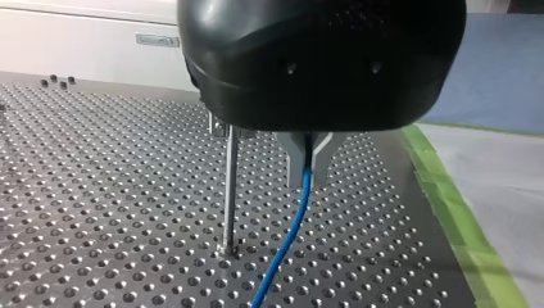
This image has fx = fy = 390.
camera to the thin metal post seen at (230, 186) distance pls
about 29.1 cm

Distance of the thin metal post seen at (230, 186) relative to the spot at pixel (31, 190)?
about 21.0 cm

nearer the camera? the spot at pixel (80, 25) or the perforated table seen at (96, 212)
the perforated table seen at (96, 212)

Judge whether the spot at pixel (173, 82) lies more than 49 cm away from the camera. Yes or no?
yes

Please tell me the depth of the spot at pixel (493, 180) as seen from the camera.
about 49.7 cm

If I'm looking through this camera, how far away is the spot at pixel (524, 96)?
about 79.5 cm

